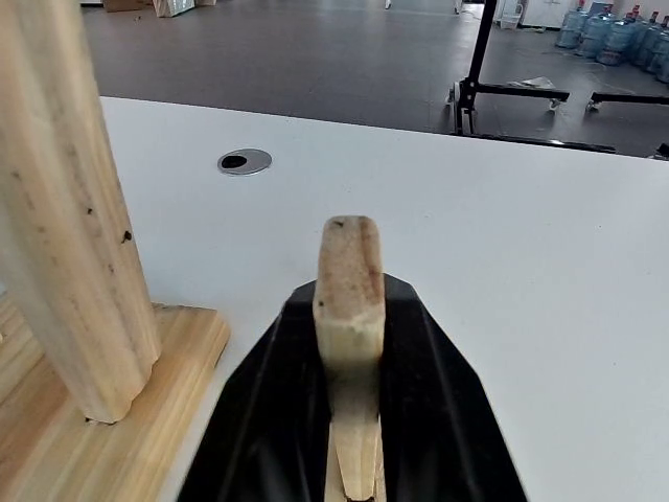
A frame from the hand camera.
**Compute the norm of the vector from the spot seen at <349, 271> to the surface at <38, 373>. Use meters. Digits only.**
0.180

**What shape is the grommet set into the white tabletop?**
The grommet is round, appearing as an oval from this angle.

**The spot seen at <349, 271> — depth in meters? Digits only.**
0.067

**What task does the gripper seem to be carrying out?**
It seems to be holding a small piece of wood over a white table, perhaps to place or assemble it.

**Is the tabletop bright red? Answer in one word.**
No

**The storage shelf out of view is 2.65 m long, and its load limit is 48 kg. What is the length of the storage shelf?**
The storage shelf is 2.65 m long.

